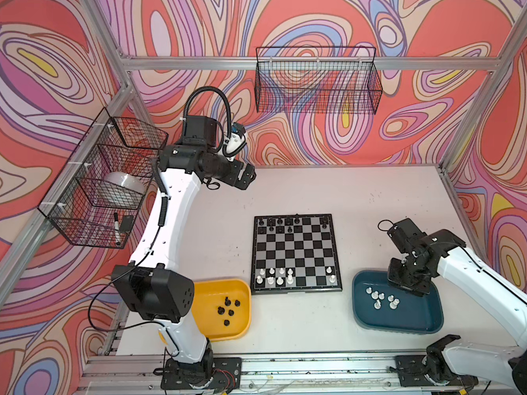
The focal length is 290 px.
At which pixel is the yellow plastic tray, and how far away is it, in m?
(221, 310), 0.842 m
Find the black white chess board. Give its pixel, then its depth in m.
(291, 253), 0.956 m
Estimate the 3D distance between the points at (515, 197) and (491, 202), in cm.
11.3
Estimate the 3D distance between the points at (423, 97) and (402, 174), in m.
0.348
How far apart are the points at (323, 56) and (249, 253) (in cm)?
69.3
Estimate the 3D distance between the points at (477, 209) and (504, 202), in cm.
15.5
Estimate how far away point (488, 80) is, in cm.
96.6
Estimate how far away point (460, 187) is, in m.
1.196
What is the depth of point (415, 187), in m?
1.203
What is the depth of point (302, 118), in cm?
111.4
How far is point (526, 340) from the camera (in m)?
0.428
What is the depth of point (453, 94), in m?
1.031
